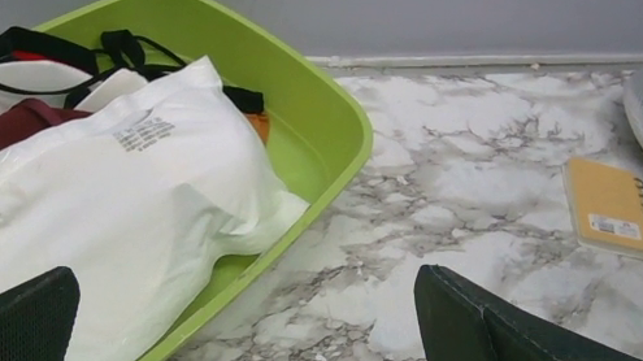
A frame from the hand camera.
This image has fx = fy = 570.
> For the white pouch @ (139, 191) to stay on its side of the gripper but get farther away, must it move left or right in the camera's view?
Left
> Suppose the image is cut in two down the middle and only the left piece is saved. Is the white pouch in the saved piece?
Yes
